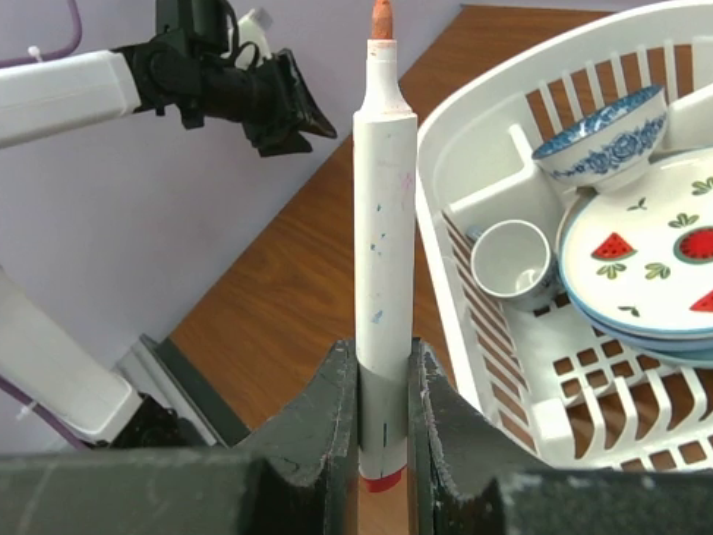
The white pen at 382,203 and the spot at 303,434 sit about 4.5 cm from each other.
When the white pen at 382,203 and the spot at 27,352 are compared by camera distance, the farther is the spot at 27,352.
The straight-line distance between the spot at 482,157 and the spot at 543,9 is 41.0 cm.
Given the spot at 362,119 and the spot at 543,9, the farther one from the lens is the spot at 543,9.
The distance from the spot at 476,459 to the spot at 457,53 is 88.3 cm.
